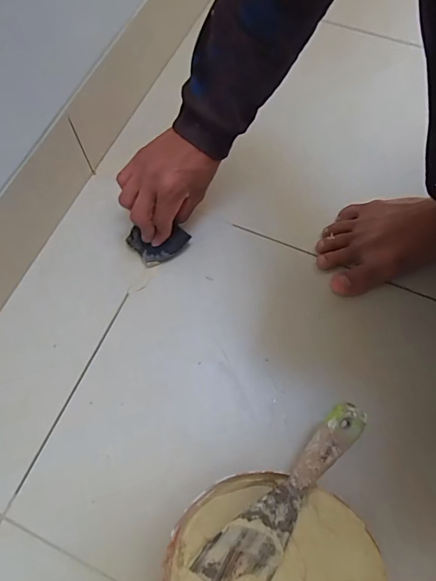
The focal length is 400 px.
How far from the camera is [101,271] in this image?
49.5 cm

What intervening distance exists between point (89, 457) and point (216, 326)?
0.195 m

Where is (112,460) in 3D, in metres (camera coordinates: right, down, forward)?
(-0.109, 0.177, 0.399)

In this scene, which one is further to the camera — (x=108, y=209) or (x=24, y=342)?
(x=108, y=209)

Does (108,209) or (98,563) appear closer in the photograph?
(98,563)

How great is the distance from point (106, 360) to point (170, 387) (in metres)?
0.079

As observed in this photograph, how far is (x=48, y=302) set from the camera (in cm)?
46.7

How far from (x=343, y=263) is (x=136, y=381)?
28.0cm

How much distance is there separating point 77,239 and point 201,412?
26.6 centimetres

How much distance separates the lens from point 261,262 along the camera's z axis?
495 mm

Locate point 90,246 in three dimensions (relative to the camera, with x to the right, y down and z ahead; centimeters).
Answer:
(-16.3, -5.4, 50.4)

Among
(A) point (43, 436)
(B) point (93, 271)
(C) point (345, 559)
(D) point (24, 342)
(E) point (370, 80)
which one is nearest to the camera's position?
(C) point (345, 559)

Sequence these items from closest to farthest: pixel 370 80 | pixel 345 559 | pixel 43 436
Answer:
1. pixel 345 559
2. pixel 43 436
3. pixel 370 80

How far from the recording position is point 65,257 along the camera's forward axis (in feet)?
1.619

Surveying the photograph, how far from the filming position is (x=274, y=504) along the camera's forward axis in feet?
1.159

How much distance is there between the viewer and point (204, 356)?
1.478 ft

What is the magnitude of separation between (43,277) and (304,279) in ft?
1.039

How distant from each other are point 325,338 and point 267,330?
0.067 metres

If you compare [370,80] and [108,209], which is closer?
[108,209]

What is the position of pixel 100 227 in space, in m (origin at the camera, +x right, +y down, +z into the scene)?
(-0.152, -0.078, 0.513)

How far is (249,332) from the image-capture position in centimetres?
46.1

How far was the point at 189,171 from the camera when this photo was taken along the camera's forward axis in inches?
17.01

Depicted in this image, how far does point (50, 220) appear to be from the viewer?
54.2 cm
